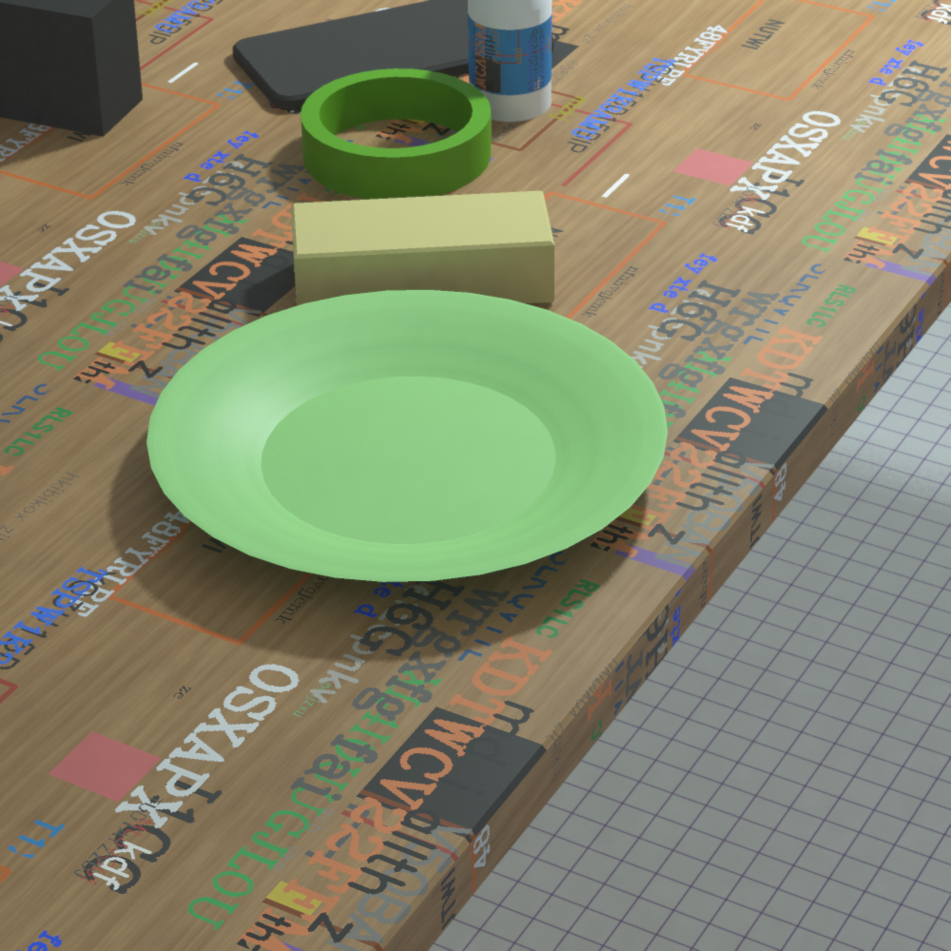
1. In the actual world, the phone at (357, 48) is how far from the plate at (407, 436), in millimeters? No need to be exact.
Roughly 359 millimeters.
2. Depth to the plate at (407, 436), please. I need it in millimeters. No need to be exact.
Roughly 1164 millimeters.
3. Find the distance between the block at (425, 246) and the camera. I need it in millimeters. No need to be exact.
Roughly 1236 millimeters.
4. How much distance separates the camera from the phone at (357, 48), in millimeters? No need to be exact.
Roughly 1455 millimeters.
